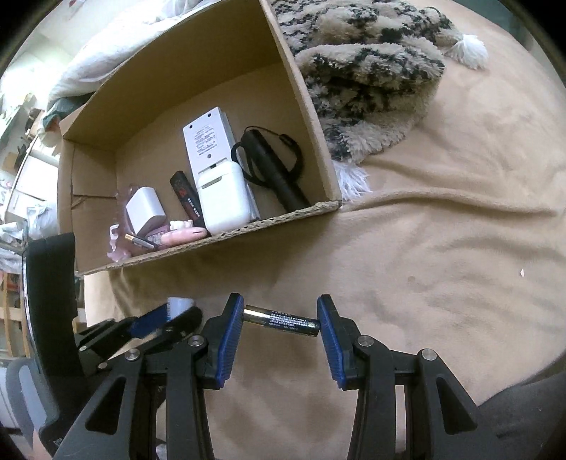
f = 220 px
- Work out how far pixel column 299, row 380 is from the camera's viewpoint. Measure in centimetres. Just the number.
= 14.9
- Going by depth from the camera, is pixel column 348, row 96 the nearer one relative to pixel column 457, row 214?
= No.
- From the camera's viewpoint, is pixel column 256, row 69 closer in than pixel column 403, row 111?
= No.
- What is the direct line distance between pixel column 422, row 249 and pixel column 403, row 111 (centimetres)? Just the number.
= 13.2
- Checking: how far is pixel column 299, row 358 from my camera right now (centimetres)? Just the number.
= 15.4
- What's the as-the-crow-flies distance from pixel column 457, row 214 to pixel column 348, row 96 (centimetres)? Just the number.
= 13.8
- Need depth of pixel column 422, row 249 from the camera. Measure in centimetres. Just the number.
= 14.1
